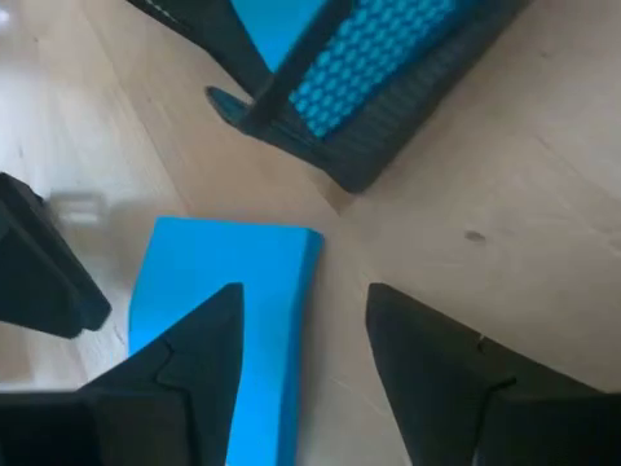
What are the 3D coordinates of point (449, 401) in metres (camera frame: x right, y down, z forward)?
(0.022, 0.027, 0.068)

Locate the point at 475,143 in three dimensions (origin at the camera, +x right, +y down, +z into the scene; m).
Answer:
(0.039, -0.021, 0.104)

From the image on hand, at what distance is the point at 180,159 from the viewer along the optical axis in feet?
0.54

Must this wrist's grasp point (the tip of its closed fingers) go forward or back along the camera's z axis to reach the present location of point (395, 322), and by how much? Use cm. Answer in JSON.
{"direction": "back", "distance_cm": 2.2}

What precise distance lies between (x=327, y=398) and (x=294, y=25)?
0.11 m

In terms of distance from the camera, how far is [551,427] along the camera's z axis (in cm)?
4.7

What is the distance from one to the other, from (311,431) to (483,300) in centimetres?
5.9

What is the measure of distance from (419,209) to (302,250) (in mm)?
34

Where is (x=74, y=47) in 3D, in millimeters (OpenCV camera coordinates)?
(-135, -106, 230)

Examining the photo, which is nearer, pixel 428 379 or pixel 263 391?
pixel 428 379

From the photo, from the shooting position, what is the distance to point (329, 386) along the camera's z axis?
117 millimetres

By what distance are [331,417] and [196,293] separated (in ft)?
0.20

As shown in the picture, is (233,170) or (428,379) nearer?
(428,379)

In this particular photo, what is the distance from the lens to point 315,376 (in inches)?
4.72

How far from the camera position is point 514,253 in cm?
9.7

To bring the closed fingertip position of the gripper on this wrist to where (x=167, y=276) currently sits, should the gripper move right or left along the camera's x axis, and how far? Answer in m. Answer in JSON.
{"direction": "left", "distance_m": 0.054}

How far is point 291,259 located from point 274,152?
0.126 ft

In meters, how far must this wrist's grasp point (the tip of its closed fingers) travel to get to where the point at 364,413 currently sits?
0.03

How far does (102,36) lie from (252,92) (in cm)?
12.5

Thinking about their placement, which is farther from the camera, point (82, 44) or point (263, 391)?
point (82, 44)

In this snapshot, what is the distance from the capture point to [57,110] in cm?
23.3

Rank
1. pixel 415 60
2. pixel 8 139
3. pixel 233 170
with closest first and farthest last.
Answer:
pixel 415 60
pixel 233 170
pixel 8 139

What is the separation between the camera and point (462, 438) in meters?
0.07

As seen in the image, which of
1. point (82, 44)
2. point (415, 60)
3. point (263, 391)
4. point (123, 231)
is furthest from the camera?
point (82, 44)

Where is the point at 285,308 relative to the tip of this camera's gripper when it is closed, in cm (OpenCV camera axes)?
(-0.9, 0.2, 1.0)

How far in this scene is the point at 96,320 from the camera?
13.9cm

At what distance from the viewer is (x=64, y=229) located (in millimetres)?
212
